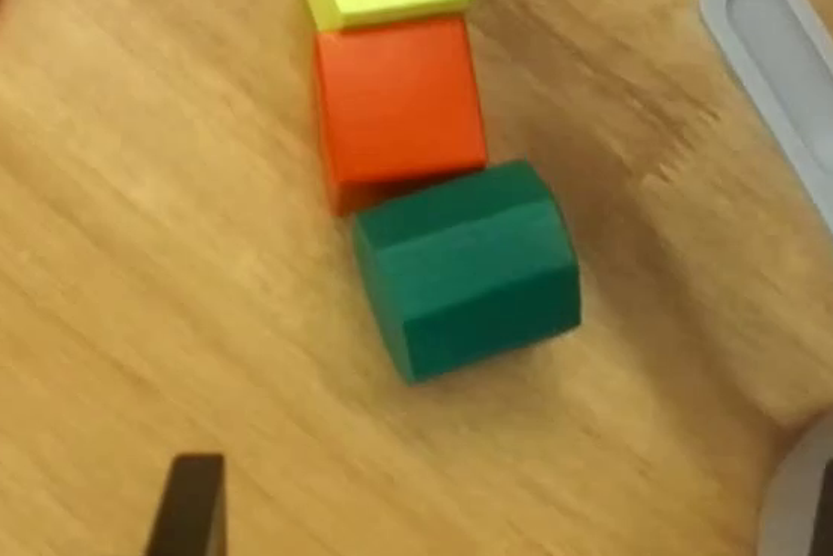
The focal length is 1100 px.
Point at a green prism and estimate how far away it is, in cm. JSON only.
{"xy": [467, 270], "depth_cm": 21.7}
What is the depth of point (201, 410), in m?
0.251
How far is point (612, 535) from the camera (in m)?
0.251
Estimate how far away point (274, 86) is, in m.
0.257
